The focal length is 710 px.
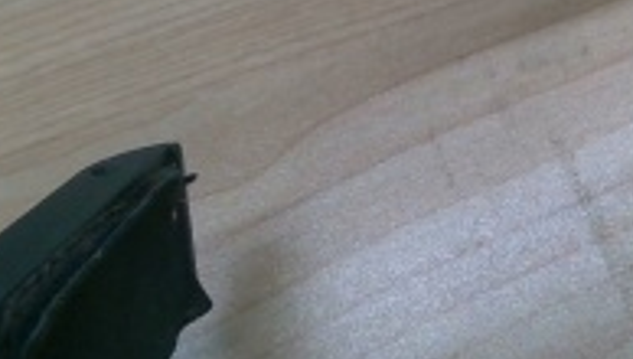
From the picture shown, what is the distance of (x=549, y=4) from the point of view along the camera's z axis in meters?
0.12

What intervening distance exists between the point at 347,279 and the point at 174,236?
3.6 centimetres

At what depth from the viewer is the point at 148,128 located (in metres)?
0.13

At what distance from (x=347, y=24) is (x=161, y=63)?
3.4 centimetres

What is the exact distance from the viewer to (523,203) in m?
0.11

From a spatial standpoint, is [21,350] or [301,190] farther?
[301,190]

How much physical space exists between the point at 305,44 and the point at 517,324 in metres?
0.06

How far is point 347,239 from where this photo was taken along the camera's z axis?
11.5 cm

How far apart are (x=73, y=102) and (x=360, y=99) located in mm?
52

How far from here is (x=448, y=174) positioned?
11.4 centimetres

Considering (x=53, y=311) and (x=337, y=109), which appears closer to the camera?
(x=53, y=311)

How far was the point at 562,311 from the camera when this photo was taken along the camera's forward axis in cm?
10.4

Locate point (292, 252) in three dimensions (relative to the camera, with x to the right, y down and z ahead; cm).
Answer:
(-0.3, 1.2, 11.7)

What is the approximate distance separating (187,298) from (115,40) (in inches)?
2.53

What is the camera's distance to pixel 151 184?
0.08 m

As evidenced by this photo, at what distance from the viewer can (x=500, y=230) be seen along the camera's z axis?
110mm

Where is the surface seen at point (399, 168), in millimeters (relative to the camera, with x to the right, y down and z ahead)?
(14, -2, 117)

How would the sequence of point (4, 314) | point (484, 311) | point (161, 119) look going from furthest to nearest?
point (161, 119) → point (484, 311) → point (4, 314)

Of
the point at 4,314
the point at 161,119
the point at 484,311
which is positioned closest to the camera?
the point at 4,314

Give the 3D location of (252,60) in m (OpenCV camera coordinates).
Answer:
(-0.011, -0.021, 0.129)

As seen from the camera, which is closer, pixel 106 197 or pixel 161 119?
pixel 106 197

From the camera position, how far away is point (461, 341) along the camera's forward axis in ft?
0.35

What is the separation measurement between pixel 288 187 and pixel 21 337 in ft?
0.20
